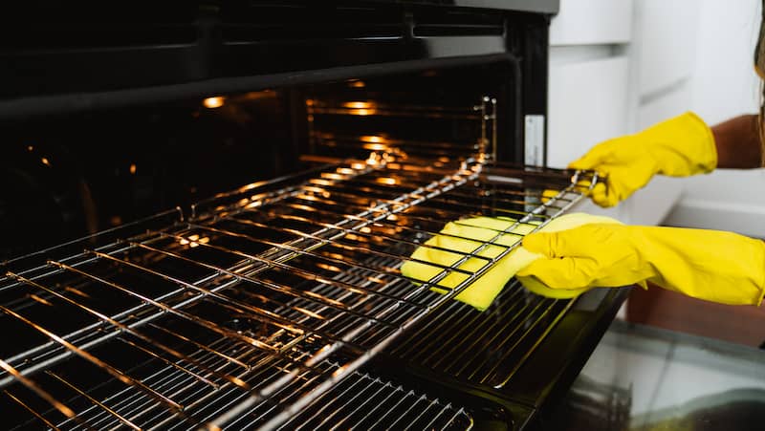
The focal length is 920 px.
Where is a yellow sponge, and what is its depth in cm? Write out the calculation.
Pixel: (500, 270)
Edge pixels: (401, 270), (617, 221)
Span in the image = sqrt((617 - 401)^2 + (270 - 221)^2) = 221 px
Real span: about 21.0 cm
Distance = focal length * real span / span in the image = 920 * 21.0 / 221 = 87.4 cm
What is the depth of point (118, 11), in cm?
66.6
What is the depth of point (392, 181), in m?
1.143
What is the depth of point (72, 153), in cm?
95.0
